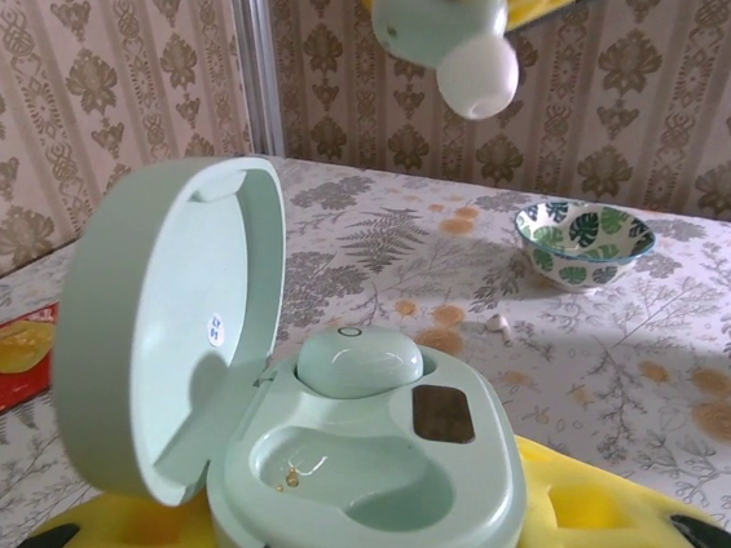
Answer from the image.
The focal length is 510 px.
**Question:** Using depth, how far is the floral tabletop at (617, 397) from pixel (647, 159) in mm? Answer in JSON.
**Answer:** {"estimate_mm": 407}

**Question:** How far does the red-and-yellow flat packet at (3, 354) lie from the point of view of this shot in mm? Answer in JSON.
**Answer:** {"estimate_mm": 384}

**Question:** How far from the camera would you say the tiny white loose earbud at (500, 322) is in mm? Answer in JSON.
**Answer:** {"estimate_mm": 428}

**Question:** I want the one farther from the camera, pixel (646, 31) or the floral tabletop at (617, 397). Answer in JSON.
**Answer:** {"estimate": "pixel (646, 31)"}

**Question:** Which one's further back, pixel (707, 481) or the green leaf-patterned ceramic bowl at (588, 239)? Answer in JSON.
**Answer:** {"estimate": "green leaf-patterned ceramic bowl at (588, 239)"}

